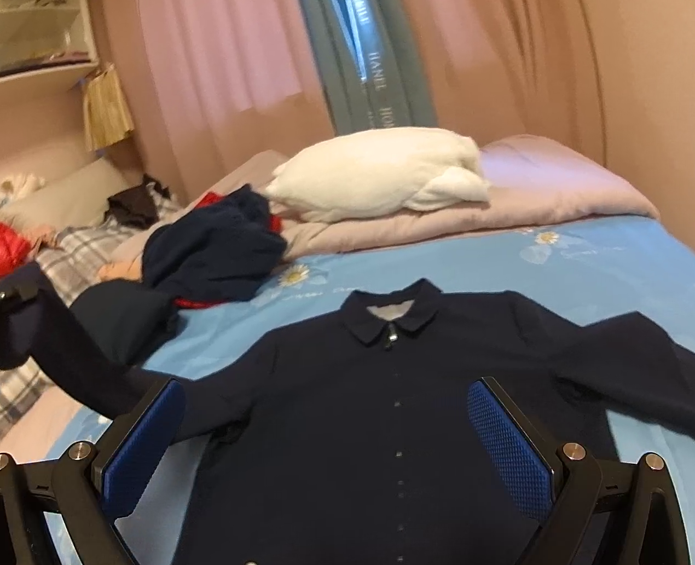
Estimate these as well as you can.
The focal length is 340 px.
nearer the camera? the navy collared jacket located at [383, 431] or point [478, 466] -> Pretty sure it's point [478, 466].
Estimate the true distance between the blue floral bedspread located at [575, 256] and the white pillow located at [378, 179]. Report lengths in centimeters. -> Just about 46.7 centimeters.
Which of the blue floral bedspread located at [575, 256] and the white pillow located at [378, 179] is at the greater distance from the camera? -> The white pillow, by depth.
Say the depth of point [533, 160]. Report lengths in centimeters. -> About 90.1 centimeters.
